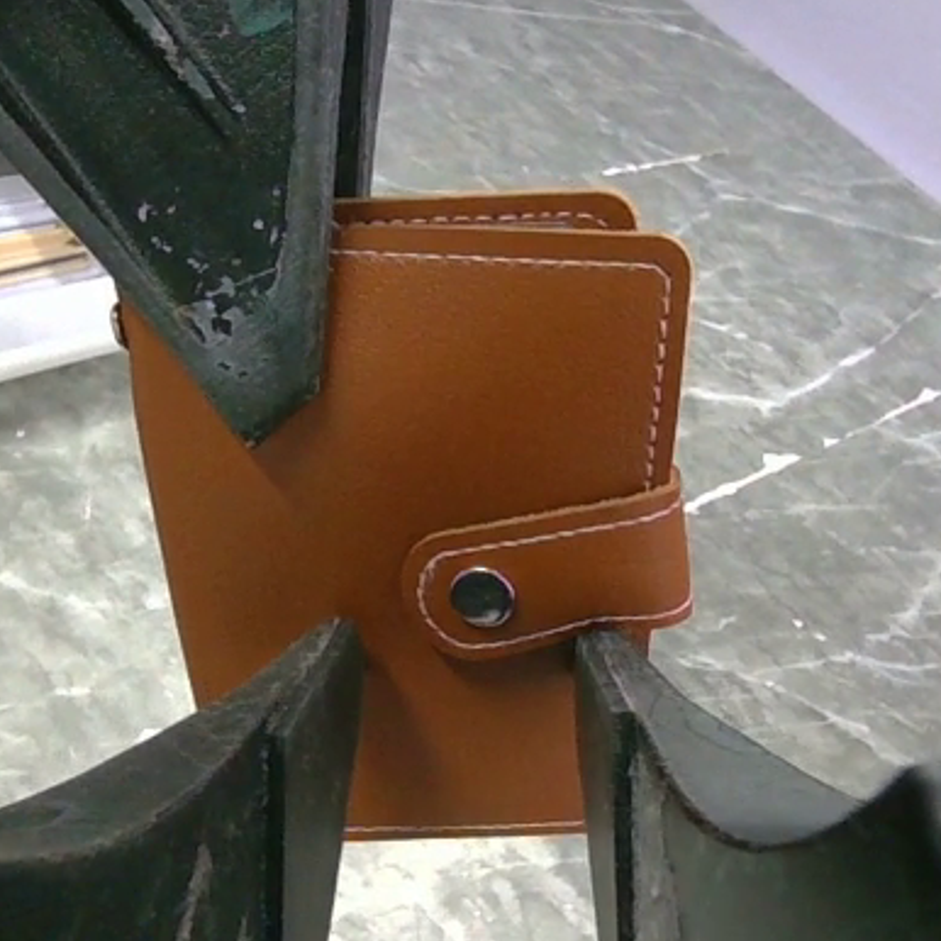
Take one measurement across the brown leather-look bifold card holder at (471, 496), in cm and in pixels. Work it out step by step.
Real size: about 9.7 cm
Opposite edges: (400, 201), (429, 834)
Size in the image = sqrt((429 - 400)^2 + (834 - 201)^2) = 634 px
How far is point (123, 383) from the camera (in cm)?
40.5
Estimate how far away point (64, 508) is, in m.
0.363
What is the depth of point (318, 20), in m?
0.117
